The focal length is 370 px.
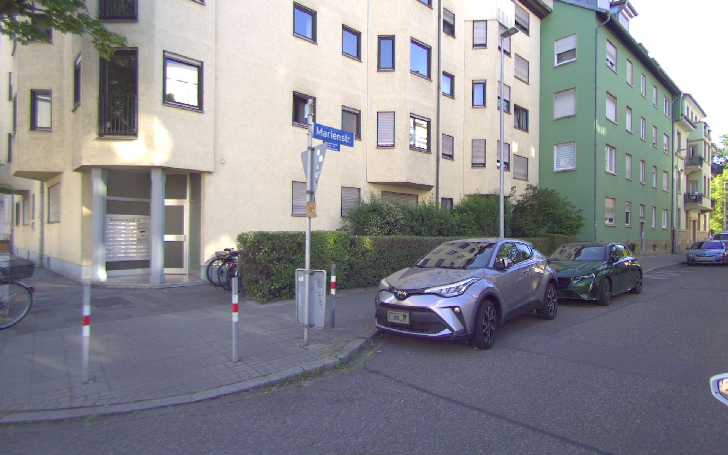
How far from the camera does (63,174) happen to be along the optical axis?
1121cm

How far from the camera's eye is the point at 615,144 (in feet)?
75.2

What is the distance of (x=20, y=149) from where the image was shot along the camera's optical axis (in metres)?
11.6

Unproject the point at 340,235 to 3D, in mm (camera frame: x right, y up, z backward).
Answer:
(-634, -118, -8947)

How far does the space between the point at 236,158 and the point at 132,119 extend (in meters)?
2.58

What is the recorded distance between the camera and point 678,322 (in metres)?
6.43

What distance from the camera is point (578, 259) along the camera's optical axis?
8.98 metres

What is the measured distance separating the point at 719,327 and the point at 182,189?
12.7m

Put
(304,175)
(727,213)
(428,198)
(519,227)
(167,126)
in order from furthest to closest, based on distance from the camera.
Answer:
(727,213) → (519,227) → (428,198) → (167,126) → (304,175)

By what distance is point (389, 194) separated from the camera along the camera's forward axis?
41.5ft

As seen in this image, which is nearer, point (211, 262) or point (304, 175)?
point (304, 175)

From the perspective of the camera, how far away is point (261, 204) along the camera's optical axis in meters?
11.0

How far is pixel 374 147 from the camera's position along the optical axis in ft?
44.5

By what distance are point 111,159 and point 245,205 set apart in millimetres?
3401

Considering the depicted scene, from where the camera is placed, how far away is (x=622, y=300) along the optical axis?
28.5ft

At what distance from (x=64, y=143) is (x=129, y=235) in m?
3.33

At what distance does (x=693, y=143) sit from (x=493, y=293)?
1727 inches

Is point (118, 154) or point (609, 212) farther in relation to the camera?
point (609, 212)

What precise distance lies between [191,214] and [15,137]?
6.27m

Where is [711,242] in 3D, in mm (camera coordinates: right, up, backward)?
(20307, -679, -21991)

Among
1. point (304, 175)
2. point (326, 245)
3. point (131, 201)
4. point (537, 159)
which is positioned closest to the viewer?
point (304, 175)

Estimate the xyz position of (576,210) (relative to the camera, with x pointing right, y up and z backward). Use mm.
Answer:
(10046, 904, -17913)

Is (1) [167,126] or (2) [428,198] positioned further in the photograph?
(2) [428,198]
